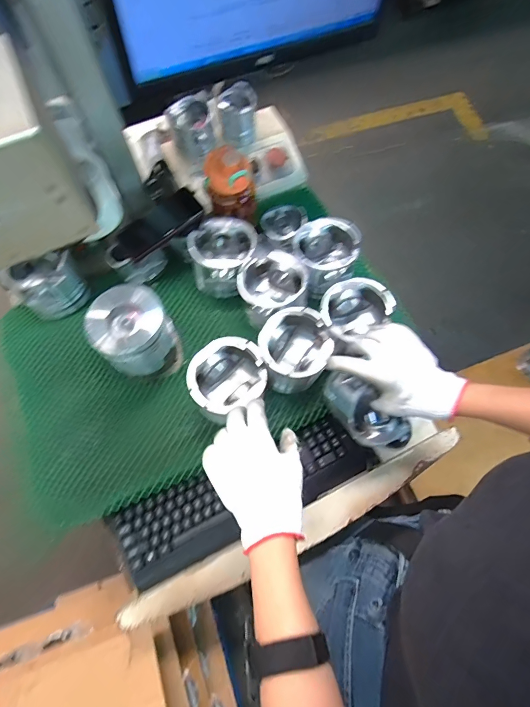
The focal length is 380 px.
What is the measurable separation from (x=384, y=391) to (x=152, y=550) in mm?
457

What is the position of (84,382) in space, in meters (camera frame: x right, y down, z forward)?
(-0.308, 0.050, 0.647)

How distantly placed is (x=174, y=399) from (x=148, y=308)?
0.513 feet

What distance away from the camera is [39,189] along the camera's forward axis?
0.901ft

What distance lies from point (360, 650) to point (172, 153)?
0.859 metres

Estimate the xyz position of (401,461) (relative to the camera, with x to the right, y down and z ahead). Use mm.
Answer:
(244, 193, 679)

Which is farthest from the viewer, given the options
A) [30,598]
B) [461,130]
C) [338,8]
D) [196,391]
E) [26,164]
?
[461,130]

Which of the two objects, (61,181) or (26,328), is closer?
(61,181)

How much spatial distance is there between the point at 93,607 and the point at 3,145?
1.163m

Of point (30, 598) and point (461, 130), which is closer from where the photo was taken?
point (30, 598)

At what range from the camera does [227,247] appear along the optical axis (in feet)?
2.301

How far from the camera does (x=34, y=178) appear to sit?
0.267m

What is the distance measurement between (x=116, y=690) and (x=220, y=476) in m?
0.649

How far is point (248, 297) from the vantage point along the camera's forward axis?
0.610 m

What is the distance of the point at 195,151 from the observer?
75.6cm

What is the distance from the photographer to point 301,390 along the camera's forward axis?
62.8cm

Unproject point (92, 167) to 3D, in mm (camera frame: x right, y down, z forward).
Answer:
(-264, -286, 583)

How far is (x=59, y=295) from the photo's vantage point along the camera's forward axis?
0.691 meters

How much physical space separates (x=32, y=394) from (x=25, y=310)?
17.1cm

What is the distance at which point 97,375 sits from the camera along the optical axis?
650 millimetres

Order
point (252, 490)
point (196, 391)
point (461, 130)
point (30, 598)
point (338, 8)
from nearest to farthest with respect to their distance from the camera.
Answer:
point (252, 490), point (196, 391), point (338, 8), point (30, 598), point (461, 130)

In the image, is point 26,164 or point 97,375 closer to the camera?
point 26,164

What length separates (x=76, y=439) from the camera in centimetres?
61.3
